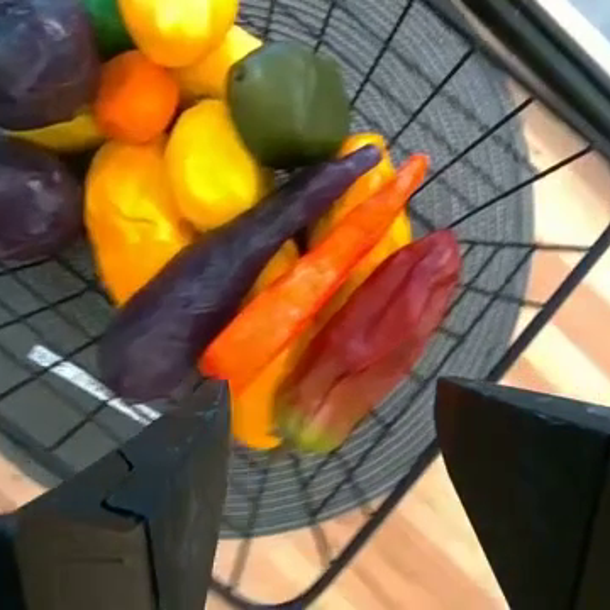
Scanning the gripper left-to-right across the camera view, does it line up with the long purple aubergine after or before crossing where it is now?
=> Before
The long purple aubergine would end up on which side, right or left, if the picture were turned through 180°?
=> Right
